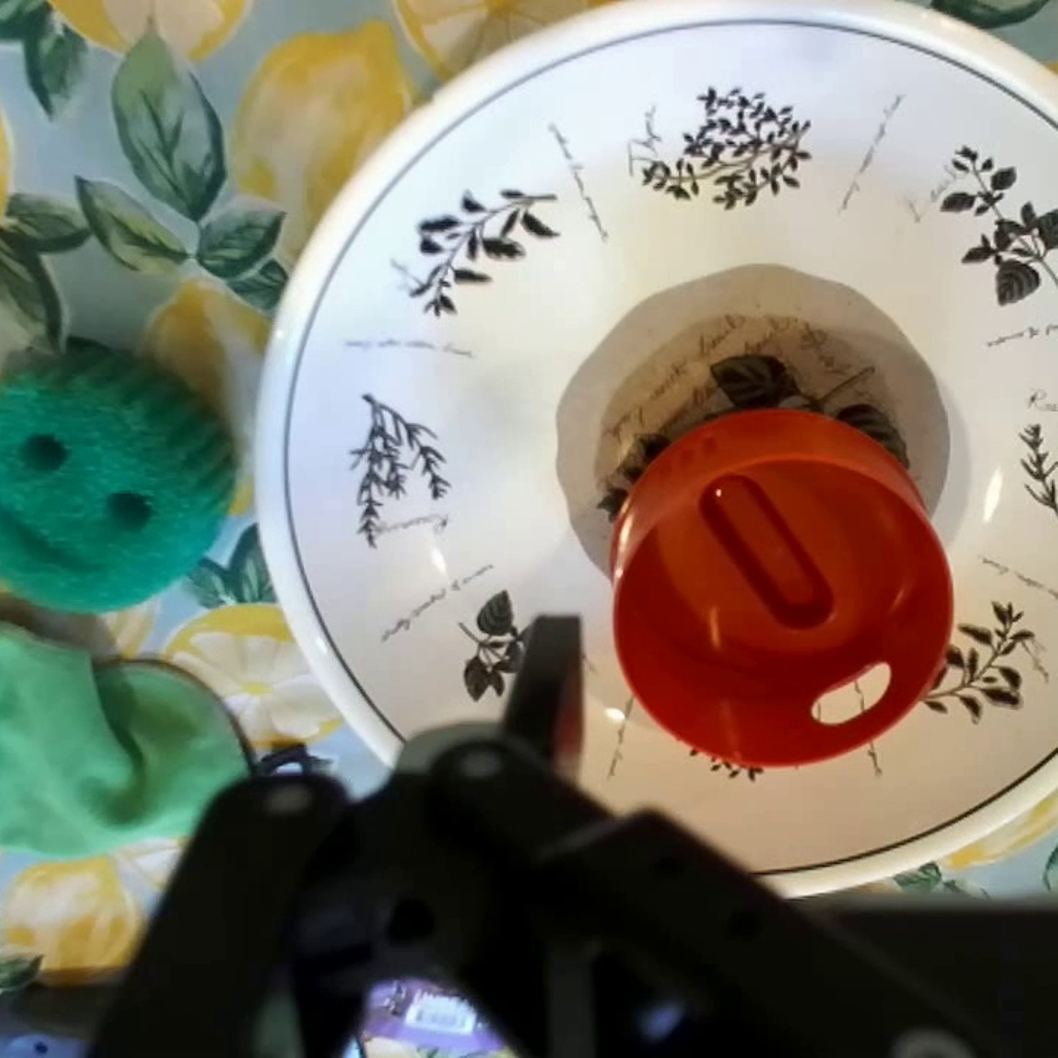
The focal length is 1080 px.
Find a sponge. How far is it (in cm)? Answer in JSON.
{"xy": [85, 476], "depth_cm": 39.3}
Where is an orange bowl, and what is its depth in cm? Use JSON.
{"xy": [782, 587], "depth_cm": 43.0}
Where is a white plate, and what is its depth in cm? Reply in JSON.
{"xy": [526, 410], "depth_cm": 41.1}
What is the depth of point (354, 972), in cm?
11.3
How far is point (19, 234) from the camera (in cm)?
39.5
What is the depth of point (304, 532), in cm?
37.6
